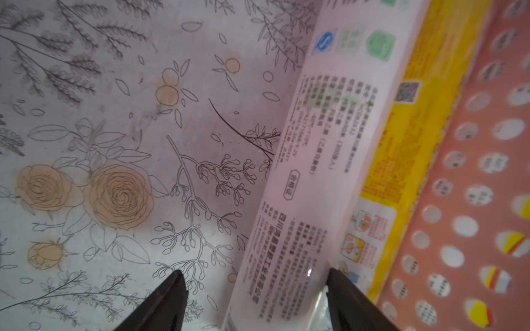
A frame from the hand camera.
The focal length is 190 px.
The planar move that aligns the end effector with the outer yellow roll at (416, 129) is 7.8 cm to the right and 6.4 cm up.
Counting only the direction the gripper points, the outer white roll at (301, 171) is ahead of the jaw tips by 1.1 cm.
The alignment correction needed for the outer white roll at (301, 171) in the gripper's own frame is 1.9 cm to the right and 5.0 cm up.
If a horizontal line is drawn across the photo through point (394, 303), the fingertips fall above it.
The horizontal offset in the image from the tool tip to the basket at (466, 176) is 9.4 cm to the right.
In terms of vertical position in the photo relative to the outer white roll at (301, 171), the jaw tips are further down.
